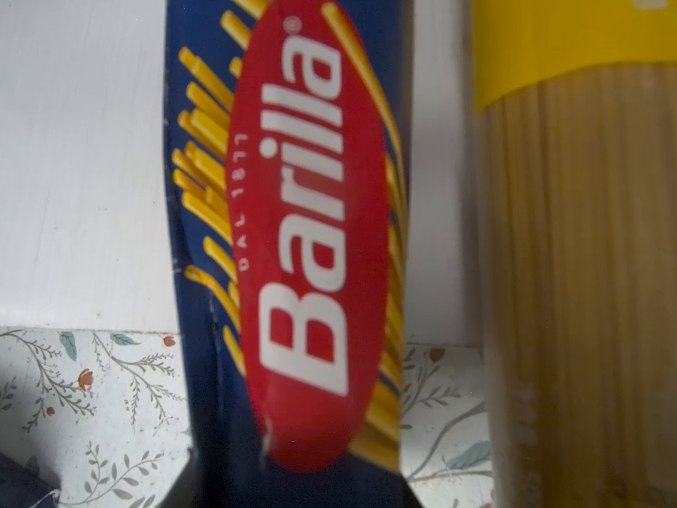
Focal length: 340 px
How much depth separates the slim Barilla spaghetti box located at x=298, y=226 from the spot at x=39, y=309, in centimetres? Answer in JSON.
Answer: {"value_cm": 7.7}
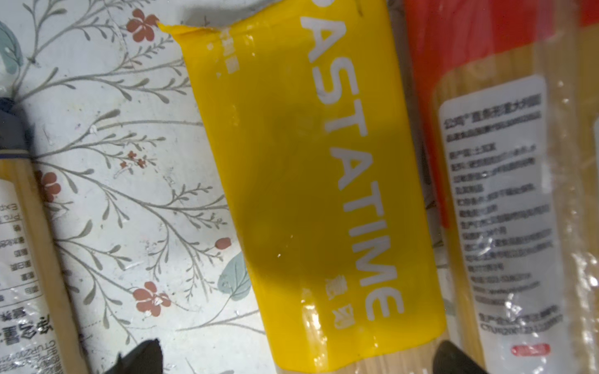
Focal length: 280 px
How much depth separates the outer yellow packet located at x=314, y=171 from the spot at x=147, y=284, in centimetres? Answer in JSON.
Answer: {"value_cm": 3.3}
